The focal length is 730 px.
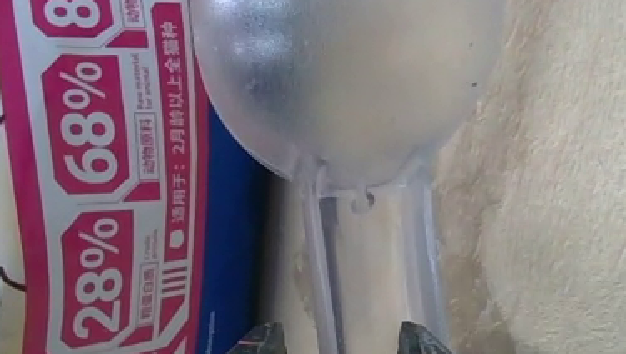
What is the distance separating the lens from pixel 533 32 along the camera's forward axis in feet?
0.458

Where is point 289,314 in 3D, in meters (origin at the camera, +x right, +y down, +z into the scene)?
(-0.008, 0.048, 0.250)

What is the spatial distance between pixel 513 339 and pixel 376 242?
4.5cm

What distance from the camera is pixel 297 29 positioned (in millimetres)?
129

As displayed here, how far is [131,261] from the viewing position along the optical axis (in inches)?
8.53

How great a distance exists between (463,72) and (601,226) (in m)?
0.037

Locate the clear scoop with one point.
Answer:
[343,9]

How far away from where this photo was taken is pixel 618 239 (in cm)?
11.4

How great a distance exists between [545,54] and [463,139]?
0.029m

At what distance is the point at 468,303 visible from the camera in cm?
15.2

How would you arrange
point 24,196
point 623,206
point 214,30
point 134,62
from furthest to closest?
point 134,62 → point 24,196 → point 214,30 → point 623,206

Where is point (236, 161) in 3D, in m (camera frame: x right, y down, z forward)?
(-0.025, -0.005, 0.247)

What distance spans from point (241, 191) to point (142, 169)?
4.2 cm

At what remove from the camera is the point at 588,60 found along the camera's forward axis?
12.5 cm

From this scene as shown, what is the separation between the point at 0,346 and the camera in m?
0.193

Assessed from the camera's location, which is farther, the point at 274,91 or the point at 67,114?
the point at 67,114

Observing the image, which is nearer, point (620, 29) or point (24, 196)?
point (620, 29)

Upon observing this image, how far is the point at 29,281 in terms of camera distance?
0.195 m
